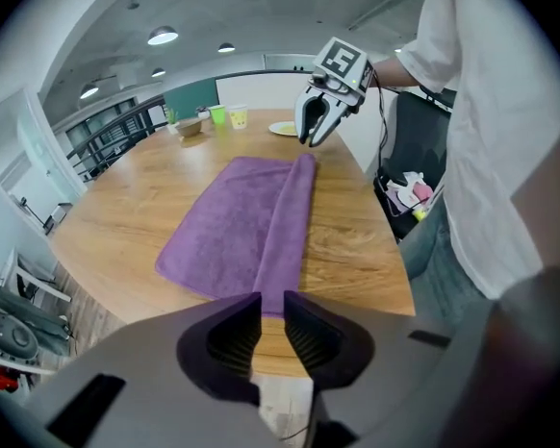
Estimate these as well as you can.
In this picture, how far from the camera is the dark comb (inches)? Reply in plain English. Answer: I don't see any dark comb in this image.
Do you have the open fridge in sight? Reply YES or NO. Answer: NO
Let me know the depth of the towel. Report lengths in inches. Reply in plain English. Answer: Depth: 8.4 in.
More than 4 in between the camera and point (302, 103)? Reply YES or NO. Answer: YES
